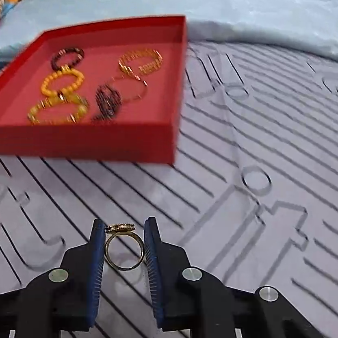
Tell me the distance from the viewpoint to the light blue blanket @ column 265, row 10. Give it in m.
0.36
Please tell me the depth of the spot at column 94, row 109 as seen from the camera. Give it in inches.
11
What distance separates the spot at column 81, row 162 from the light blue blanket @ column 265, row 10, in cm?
41
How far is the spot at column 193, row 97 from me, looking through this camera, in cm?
27
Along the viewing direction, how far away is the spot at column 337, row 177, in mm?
196
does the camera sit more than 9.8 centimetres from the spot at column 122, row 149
yes
